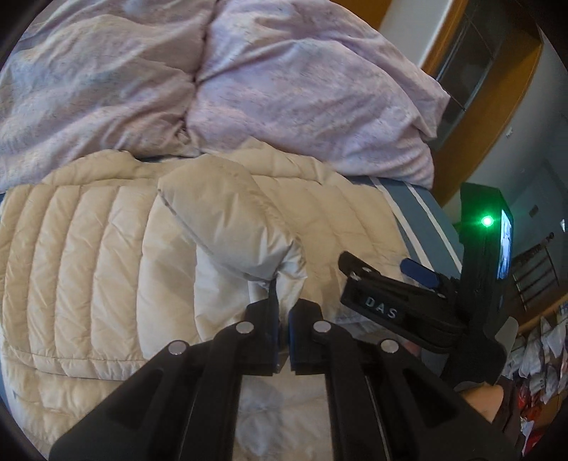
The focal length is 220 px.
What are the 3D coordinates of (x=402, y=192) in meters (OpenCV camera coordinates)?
(0.273, -0.091, 0.439)

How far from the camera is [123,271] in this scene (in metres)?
0.162

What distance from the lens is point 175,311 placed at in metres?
0.144

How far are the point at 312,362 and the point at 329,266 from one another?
15.2 centimetres

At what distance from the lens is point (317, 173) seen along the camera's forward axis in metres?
0.328

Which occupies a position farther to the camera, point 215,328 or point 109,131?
point 109,131

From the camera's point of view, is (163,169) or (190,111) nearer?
(163,169)

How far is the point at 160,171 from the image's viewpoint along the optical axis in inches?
9.55

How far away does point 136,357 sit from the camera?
12.1 cm

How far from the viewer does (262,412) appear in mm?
127

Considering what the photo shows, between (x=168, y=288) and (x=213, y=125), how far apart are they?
0.802 feet

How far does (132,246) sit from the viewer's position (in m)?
0.179

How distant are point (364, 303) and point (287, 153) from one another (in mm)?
257

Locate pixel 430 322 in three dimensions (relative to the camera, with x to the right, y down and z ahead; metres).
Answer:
(0.084, 0.051, 0.095)

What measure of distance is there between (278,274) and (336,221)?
169 mm

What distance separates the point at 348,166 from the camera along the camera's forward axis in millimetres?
374

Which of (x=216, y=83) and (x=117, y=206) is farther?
(x=216, y=83)
